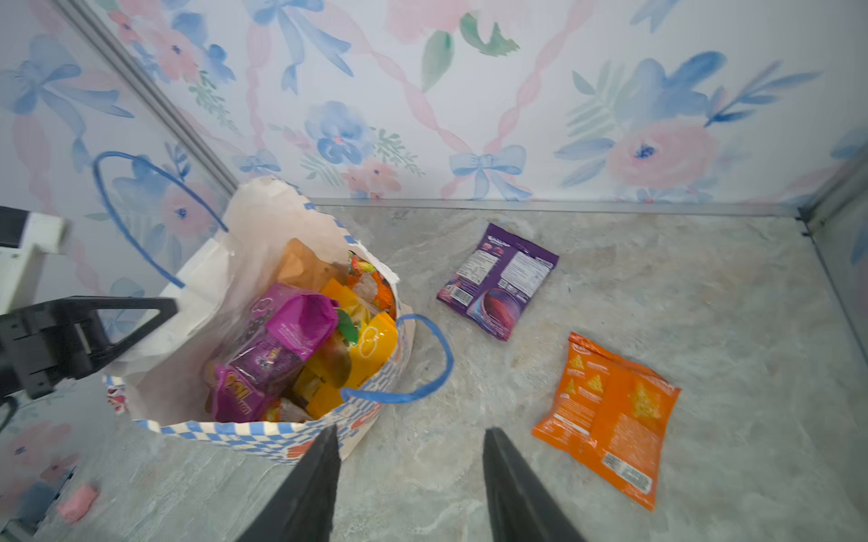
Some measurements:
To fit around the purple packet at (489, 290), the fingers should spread 12.1 centimetres.
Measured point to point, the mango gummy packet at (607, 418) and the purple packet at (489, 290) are 21.9 centimetres apart.
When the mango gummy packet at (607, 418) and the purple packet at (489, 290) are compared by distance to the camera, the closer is the mango gummy packet.
